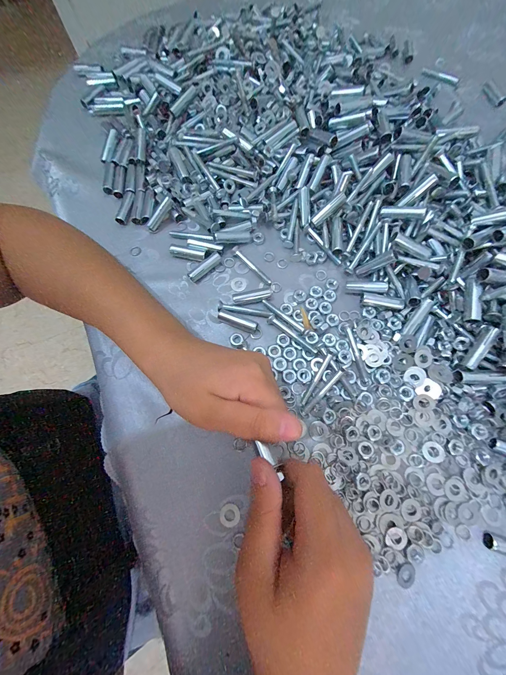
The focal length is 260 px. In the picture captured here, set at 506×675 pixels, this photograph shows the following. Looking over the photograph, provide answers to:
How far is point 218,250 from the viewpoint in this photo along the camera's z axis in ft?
0.907

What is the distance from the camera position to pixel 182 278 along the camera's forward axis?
275 millimetres

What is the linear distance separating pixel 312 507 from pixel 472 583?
0.583ft

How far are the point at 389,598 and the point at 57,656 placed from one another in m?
0.340

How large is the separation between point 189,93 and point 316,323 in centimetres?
31.0

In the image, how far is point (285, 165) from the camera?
0.982 feet

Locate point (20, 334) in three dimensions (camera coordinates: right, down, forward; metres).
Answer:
(-0.920, -0.013, 1.023)

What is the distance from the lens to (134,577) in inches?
12.33

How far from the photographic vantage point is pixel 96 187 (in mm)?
311

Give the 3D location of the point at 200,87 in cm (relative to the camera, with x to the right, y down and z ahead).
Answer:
(-6.4, -30.2, 31.3)

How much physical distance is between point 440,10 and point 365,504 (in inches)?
29.38

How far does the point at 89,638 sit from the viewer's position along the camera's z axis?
0.930 ft

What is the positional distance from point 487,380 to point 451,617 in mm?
182

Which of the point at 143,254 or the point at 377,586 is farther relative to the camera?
the point at 143,254

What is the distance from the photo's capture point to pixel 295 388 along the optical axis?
0.241 meters

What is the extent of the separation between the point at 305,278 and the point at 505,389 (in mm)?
202

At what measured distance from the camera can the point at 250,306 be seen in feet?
0.860

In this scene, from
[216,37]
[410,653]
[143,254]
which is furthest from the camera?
[216,37]

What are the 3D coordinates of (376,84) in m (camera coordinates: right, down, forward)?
(0.158, -0.323, 0.331)

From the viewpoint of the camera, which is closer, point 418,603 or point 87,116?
point 418,603

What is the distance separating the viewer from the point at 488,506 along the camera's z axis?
0.687ft

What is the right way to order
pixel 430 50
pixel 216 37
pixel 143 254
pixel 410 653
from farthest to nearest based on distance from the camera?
pixel 430 50, pixel 216 37, pixel 143 254, pixel 410 653

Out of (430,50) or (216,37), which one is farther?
(430,50)
